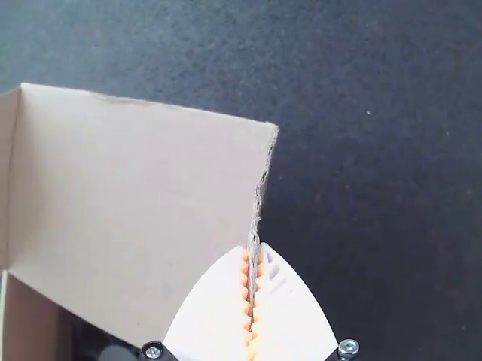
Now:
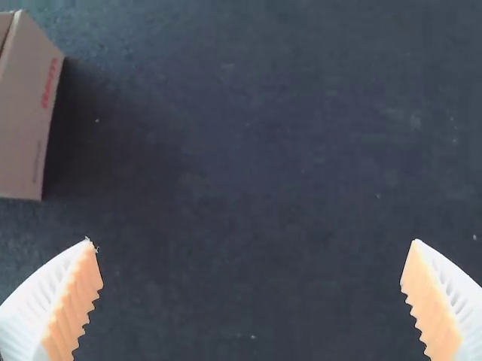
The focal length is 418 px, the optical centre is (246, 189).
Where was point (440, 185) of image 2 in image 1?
out of view
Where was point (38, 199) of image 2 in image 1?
out of view
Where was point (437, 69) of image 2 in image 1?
out of view
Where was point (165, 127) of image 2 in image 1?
out of view
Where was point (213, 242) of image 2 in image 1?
out of view
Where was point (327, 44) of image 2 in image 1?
out of view
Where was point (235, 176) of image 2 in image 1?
out of view
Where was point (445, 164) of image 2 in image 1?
out of view
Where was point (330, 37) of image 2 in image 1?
out of view
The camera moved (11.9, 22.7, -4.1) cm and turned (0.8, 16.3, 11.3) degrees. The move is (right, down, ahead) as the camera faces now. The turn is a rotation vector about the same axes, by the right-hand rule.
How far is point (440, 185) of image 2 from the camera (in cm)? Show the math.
Match in image 1: out of view, so can't triangulate
Estimated depth ≈ 28.7 cm
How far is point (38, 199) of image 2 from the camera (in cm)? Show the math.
Match in image 1: out of view, so can't triangulate
Estimated depth ≈ 28.7 cm
